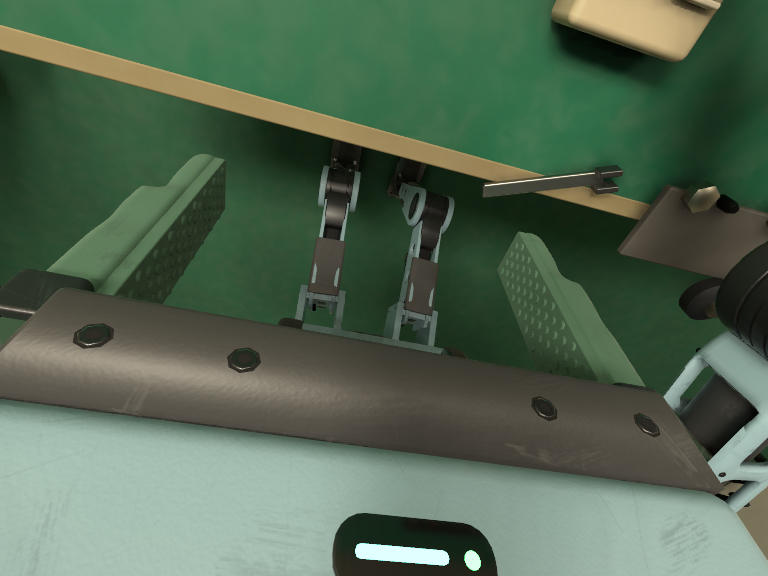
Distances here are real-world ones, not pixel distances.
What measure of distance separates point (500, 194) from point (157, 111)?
1.210 meters

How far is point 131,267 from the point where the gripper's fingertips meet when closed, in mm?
86

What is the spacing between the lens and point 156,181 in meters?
1.363

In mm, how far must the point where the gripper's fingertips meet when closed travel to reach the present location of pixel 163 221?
74

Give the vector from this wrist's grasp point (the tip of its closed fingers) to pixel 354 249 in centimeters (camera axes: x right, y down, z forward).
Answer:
(-11.4, -12.7, 139.8)

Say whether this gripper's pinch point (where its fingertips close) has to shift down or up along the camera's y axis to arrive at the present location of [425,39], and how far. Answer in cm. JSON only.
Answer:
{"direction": "up", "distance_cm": 21.8}

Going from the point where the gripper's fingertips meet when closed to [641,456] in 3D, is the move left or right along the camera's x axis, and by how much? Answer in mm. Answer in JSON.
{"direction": "right", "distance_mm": 46}

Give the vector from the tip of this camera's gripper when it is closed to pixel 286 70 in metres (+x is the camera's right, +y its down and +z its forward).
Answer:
(-0.097, -0.197, 0.249)

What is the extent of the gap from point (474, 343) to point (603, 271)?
643 millimetres

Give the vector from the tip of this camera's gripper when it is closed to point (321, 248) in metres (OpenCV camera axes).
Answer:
(-0.130, -0.058, 0.681)

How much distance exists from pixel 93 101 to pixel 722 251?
1597 mm

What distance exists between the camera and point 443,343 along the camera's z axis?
6.214ft

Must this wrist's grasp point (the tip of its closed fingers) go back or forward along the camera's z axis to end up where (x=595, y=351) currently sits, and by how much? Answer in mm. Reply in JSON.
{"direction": "back", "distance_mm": 46}

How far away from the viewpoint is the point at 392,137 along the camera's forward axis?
44.2 centimetres

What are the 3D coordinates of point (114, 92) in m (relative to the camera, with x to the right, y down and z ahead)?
(-0.819, -0.594, 1.184)

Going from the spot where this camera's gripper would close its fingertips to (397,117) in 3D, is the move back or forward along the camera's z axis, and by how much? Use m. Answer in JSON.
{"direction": "forward", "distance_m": 0.279}

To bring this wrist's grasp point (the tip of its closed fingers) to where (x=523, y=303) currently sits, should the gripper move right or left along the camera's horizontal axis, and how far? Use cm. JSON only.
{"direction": "right", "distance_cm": 5.3}

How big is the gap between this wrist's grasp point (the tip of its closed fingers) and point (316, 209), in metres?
1.335

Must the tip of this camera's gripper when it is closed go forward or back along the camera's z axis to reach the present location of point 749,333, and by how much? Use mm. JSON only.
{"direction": "forward", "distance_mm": 141}

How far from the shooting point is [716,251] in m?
0.523
